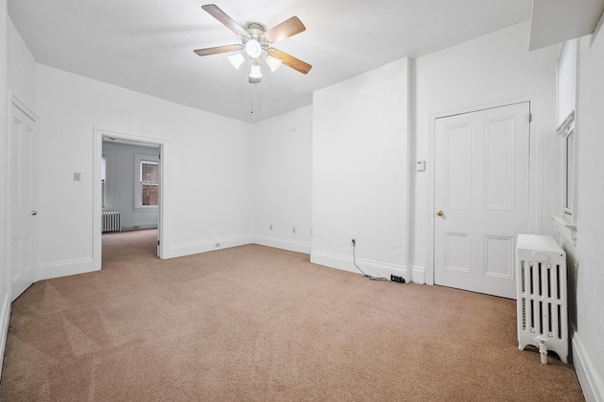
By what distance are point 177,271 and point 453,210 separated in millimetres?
3770

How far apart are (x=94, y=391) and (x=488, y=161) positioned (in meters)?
3.77

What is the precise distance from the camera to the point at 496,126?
2.72 metres

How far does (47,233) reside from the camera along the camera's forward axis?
3.35m

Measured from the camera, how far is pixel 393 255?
3316mm

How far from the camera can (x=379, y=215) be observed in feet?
11.3

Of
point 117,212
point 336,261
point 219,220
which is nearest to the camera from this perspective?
point 336,261

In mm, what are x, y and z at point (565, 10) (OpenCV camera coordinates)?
(1361, -988, 1315)

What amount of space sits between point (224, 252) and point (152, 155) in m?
5.36

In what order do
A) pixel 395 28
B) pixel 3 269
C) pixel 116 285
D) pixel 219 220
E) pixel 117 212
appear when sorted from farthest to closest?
1. pixel 117 212
2. pixel 219 220
3. pixel 116 285
4. pixel 395 28
5. pixel 3 269

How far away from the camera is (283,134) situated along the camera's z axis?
5.31 metres

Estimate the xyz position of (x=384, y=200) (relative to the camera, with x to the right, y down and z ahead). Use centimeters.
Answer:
(110, -1, 339)

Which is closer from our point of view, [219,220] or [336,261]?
[336,261]

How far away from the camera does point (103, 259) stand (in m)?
4.32

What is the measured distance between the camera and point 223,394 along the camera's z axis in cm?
140

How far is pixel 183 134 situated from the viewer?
4.74m

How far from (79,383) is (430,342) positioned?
90.6 inches

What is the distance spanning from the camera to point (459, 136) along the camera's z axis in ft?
9.69

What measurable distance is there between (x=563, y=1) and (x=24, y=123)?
4.73 meters

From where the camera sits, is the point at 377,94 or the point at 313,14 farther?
the point at 377,94

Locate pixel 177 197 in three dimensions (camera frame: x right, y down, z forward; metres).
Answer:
(-2.27, -0.06, 4.66)

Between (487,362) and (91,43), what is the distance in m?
4.69
